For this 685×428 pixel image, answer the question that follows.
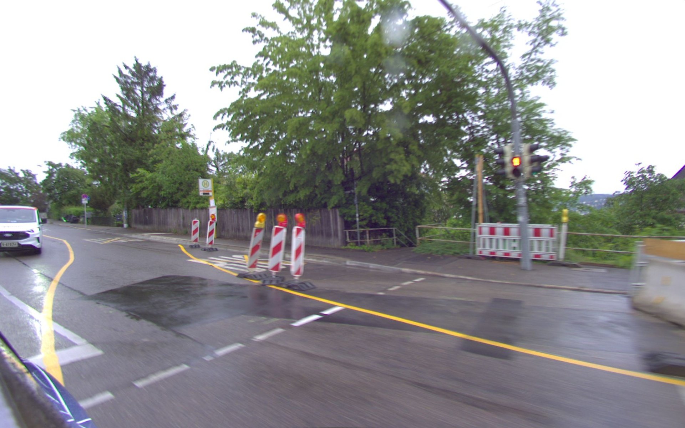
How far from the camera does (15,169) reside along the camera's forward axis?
70.6 metres

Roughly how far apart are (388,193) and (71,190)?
53.0m

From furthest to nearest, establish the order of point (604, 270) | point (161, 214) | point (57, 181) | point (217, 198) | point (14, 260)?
point (57, 181)
point (161, 214)
point (217, 198)
point (14, 260)
point (604, 270)

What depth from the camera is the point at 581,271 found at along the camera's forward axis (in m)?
9.33

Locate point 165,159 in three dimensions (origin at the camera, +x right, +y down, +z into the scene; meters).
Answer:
(-13.47, -4.07, 27.98)

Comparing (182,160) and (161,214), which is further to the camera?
(161,214)

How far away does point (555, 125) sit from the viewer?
1108cm

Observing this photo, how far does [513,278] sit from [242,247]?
10801 mm

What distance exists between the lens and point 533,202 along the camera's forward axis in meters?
14.0

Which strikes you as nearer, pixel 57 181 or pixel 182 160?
pixel 182 160

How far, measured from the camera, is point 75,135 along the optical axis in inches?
1590

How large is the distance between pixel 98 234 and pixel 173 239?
378 inches

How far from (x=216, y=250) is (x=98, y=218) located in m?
31.6

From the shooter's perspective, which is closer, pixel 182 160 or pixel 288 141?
pixel 288 141

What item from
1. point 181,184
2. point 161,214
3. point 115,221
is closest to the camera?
point 181,184

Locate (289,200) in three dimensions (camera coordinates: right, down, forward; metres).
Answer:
(-2.03, -0.50, 15.11)

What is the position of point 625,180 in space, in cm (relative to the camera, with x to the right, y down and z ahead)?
(2513, -275, 3103)

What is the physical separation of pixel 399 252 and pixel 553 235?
209 inches

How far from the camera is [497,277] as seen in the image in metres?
8.88

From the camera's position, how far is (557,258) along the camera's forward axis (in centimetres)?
980

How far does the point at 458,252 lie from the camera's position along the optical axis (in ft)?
38.3

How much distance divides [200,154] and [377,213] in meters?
15.2

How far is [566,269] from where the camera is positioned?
31.5ft
